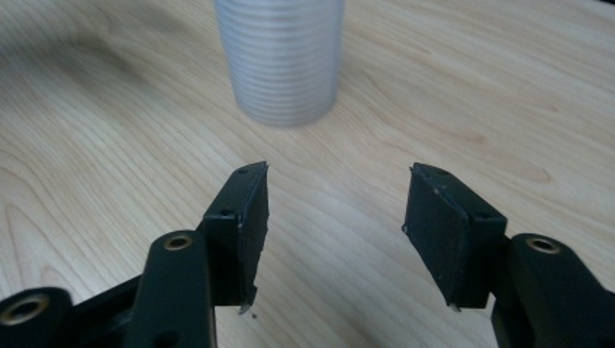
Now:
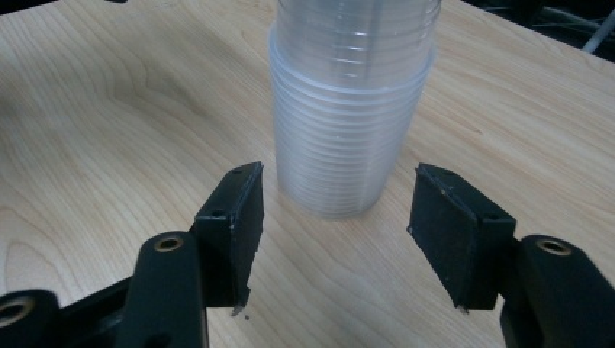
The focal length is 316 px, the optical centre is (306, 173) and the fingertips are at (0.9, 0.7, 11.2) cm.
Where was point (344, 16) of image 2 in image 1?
out of view
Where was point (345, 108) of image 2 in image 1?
out of view
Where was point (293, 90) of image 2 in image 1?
out of view
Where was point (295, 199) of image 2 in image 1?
[250, 116]
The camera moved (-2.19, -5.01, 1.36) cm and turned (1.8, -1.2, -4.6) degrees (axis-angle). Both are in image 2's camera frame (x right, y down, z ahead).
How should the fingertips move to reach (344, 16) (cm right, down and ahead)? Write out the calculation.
In image 1: out of view, so can't triangulate
Depth by eye: about 9.9 cm
Right of the camera = (x - centre x) * depth / focal length = (344 - 306) * 9.9 / 316 = 1.2 cm
Down from the camera = (y - centre y) * depth / focal length = (16 - 173) * 9.9 / 316 = -4.9 cm
Offset = (right, down, depth) - fingertips = (1.2, -4.9, 9.9) - (0.9, 0.7, 11.2) = (0.3, -5.6, -1.3) cm
Is that point where the fingertips would close? no
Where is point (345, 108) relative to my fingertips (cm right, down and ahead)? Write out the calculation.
In image 1: out of view, so can't triangulate
Depth by eye: about 12.0 cm
Right of the camera = (x - centre x) * depth / focal length = (345 - 306) * 12.0 / 316 = 1.5 cm
Down from the camera = (y - centre y) * depth / focal length = (108 - 173) * 12.0 / 316 = -2.5 cm
Offset = (right, down, depth) - fingertips = (1.5, -2.5, 12.0) - (0.9, 0.7, 11.2) = (0.6, -3.2, 0.8) cm
Is that point where the fingertips would close? no
